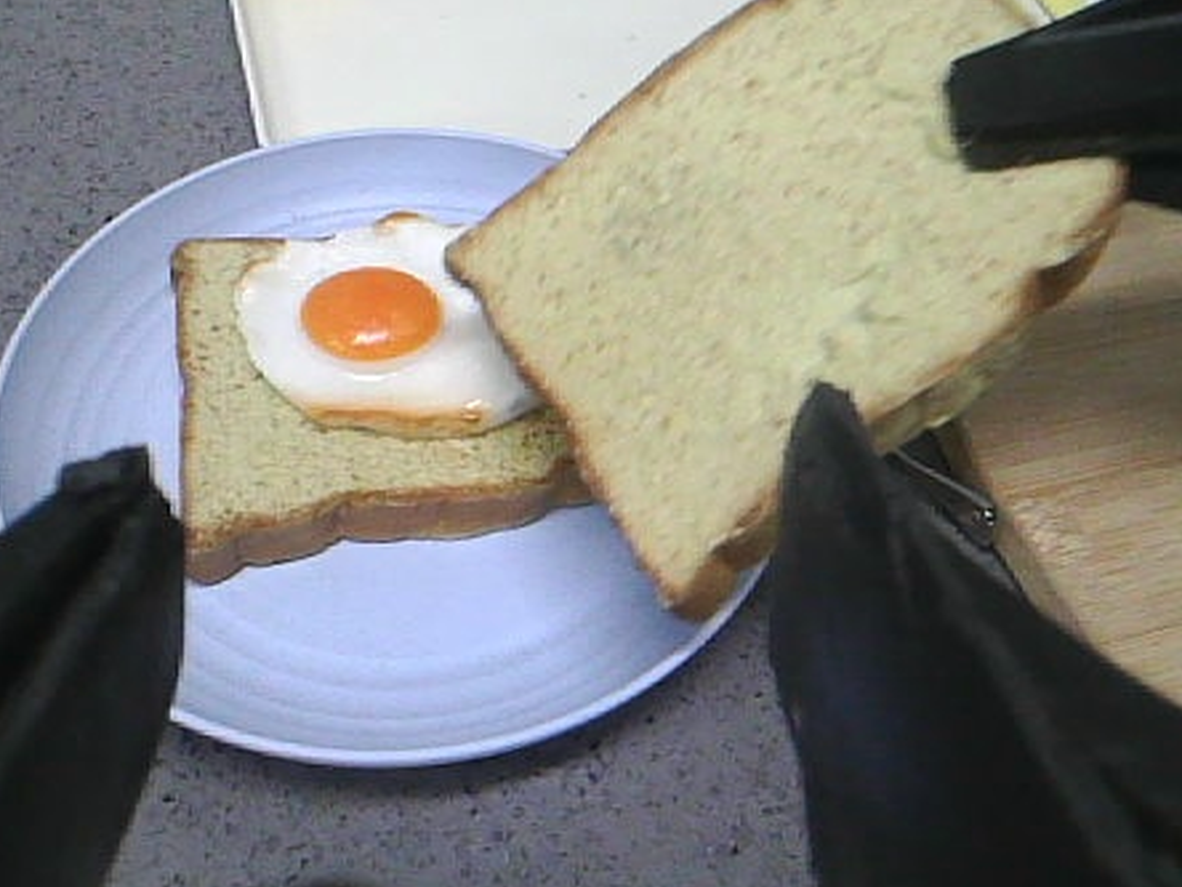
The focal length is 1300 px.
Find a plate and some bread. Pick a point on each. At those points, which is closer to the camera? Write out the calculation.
Plate: pixel (405, 653), depth ≈ 33.8 cm
Bread: pixel (773, 227), depth ≈ 29.7 cm
Depths: 29.7 < 33.8
Closer: bread
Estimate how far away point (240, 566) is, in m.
0.349
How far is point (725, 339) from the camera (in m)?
0.290
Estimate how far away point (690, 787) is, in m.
0.318
